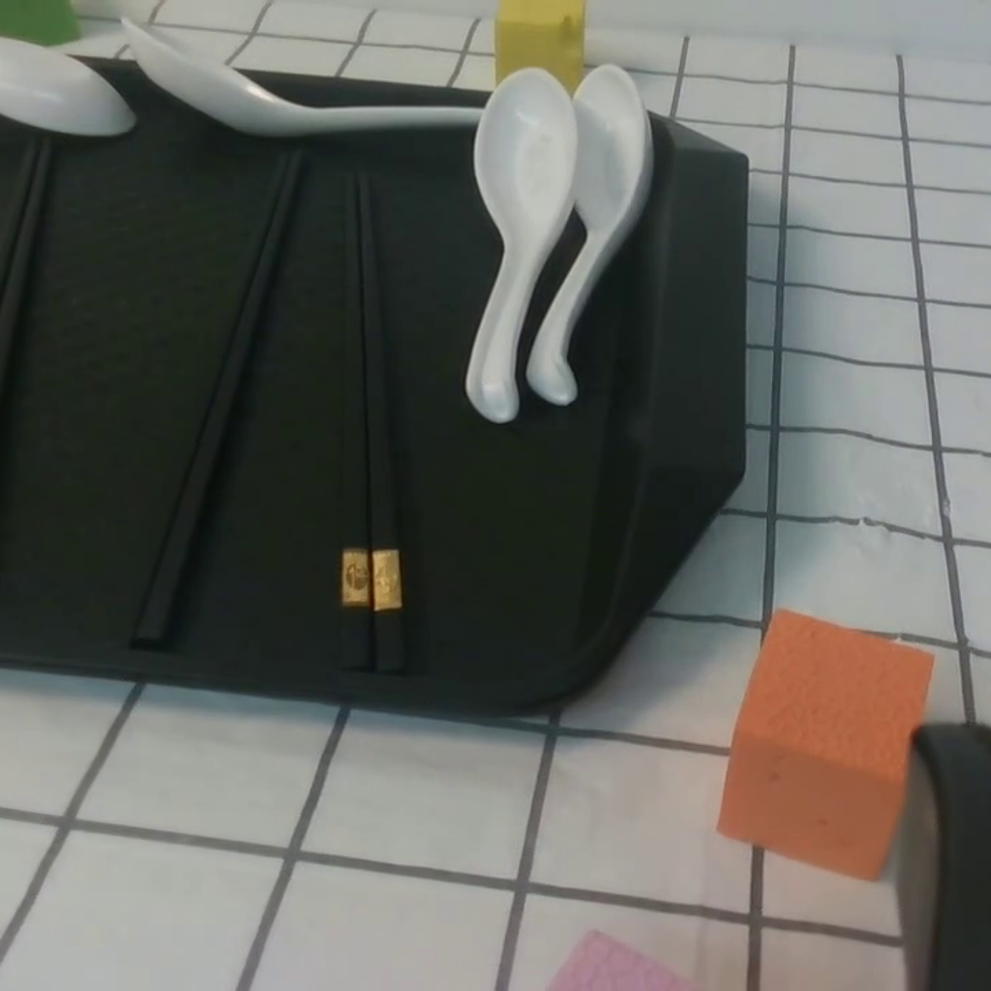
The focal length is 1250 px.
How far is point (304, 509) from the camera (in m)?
0.334
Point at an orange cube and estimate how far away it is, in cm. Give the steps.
Pixel: (823, 738)
Edge pixels: (791, 859), (857, 630)
Size in pixels = √((857 − 791)² + (859 − 630)²) = 238 px
True size ≈ 5.0 cm
Distance = focal length × true size ÷ size in pixels = 1250 × 5.0 ÷ 238 = 26.3 cm
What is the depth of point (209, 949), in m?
0.248
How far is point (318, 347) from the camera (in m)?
0.388
